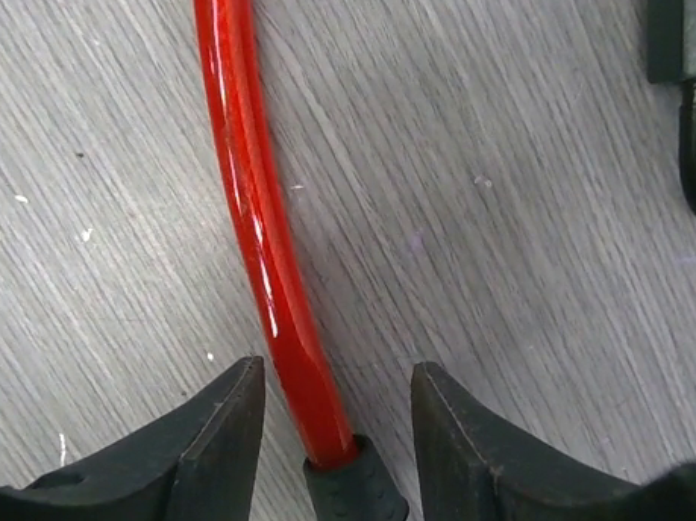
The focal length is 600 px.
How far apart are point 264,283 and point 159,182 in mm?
39

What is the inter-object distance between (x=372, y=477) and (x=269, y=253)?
0.06m

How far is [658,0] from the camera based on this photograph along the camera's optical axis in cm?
14.0

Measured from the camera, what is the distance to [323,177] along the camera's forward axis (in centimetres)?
15.4

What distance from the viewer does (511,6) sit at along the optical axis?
150 millimetres

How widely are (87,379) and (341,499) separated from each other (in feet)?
0.25

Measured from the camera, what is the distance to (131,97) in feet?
0.49

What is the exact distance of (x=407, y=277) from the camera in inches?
6.24

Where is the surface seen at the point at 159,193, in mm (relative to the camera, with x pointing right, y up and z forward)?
(-48, 17, 154)

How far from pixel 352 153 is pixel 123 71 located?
60 millimetres

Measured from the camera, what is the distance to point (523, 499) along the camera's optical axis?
0.06 metres

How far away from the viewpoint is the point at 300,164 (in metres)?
0.15

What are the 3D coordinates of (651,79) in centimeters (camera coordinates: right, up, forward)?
(7.4, 4.4, 14.8)

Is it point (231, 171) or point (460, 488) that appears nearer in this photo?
point (460, 488)

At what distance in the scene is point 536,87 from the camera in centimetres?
15.2

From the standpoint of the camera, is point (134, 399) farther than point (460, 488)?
Yes

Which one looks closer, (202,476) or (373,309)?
(202,476)
